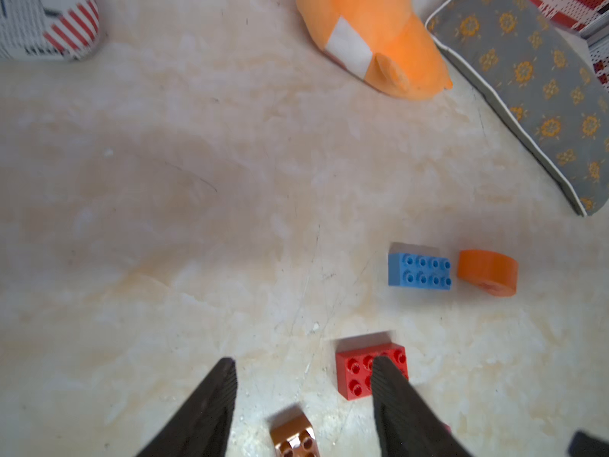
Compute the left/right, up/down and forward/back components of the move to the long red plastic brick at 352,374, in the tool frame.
Right 4.2 cm / down 11.5 cm / forward 7.9 cm
